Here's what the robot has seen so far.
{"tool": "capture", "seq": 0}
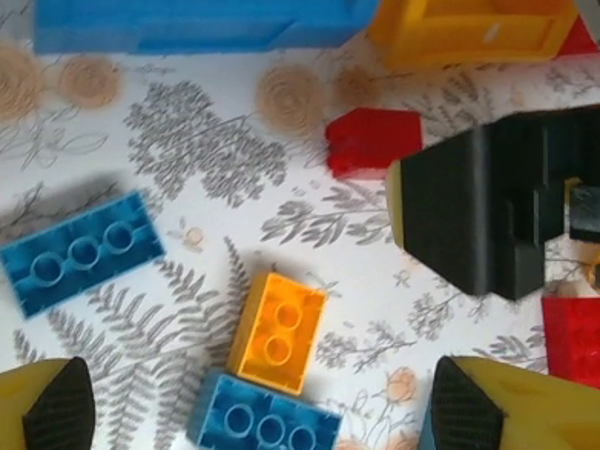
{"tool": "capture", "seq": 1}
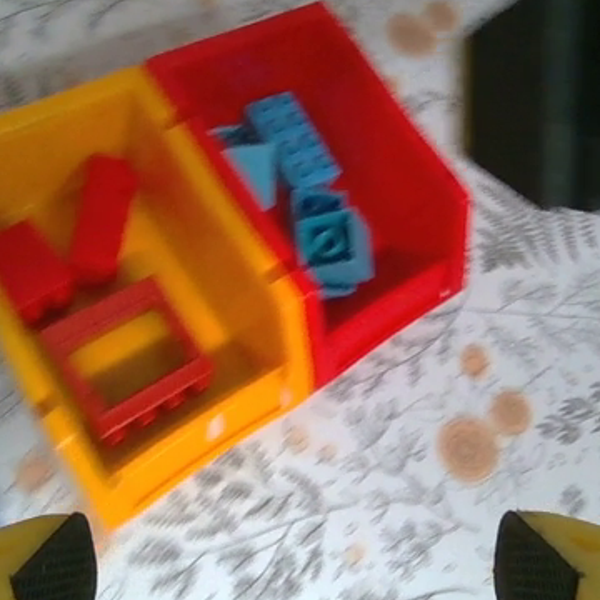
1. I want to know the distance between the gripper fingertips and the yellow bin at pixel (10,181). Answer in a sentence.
The gap from the gripper tips to the yellow bin at pixel (10,181) is around 0.271 m.
